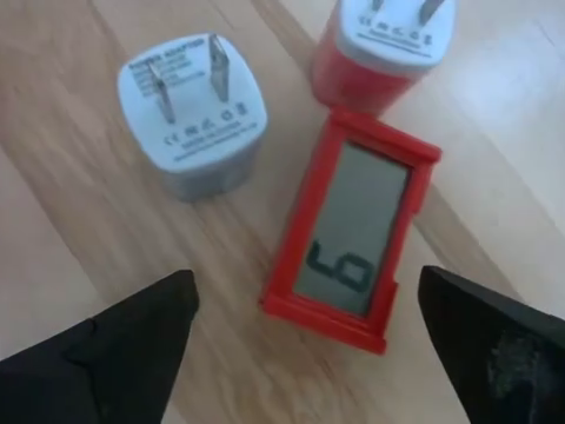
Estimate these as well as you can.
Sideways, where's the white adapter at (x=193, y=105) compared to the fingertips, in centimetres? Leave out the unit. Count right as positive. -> -2.8
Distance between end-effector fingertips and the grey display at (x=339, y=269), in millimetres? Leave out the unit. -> 10
